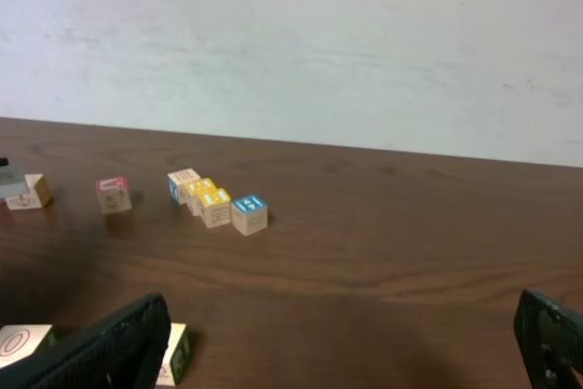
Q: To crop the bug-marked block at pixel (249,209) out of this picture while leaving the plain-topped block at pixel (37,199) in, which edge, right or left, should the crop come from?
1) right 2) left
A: 1) right
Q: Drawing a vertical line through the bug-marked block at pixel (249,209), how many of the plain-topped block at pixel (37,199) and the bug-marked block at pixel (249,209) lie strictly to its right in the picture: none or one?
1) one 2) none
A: 2) none
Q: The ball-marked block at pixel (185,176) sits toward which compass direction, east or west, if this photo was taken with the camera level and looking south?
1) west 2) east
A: 2) east
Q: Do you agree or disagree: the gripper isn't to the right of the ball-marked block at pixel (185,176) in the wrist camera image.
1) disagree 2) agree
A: 1) disagree
